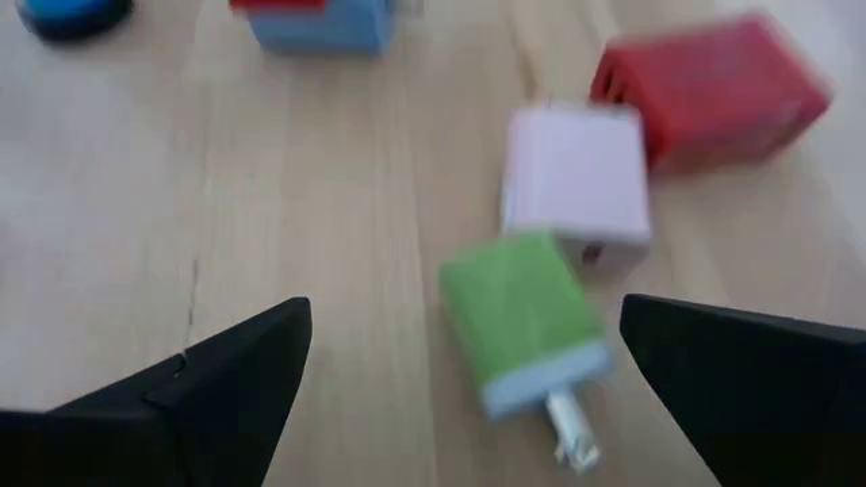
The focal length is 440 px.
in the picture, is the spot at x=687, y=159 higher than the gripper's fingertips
yes

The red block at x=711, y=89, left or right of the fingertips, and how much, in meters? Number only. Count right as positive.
0.076

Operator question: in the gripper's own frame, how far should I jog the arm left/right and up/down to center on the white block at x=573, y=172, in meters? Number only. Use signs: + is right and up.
(0.029, 0.031)

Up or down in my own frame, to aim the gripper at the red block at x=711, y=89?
up

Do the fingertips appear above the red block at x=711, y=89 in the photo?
no

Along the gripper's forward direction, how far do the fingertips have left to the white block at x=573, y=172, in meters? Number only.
0.027

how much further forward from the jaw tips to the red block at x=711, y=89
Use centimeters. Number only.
4.8

